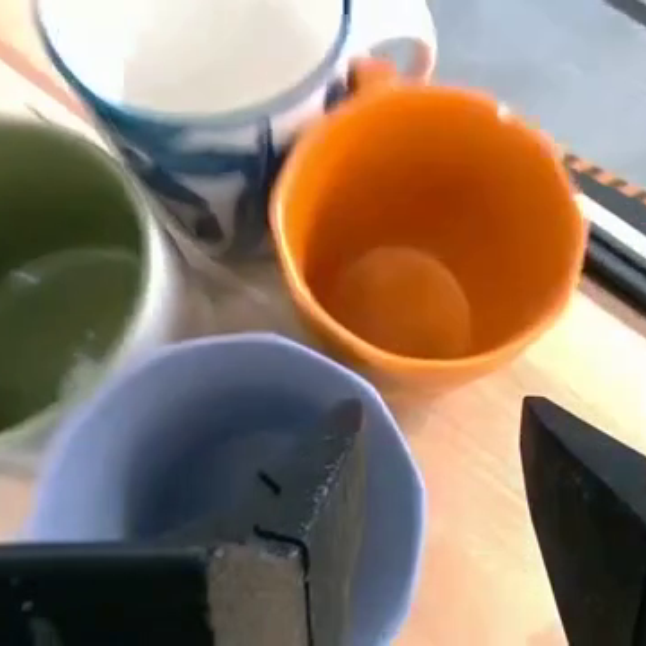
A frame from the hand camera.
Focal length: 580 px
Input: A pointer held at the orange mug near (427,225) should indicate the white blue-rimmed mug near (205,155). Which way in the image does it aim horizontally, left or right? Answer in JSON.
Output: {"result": "left"}
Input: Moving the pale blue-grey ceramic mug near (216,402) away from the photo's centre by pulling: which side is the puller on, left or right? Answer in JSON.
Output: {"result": "left"}
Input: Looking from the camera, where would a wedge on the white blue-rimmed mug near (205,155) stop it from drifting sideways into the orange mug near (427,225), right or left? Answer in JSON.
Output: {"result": "right"}
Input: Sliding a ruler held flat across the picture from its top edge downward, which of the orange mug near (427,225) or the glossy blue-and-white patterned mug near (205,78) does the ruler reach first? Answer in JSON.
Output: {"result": "the glossy blue-and-white patterned mug"}
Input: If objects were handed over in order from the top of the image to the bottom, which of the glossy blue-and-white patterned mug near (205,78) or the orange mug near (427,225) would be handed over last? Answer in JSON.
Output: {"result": "the orange mug"}
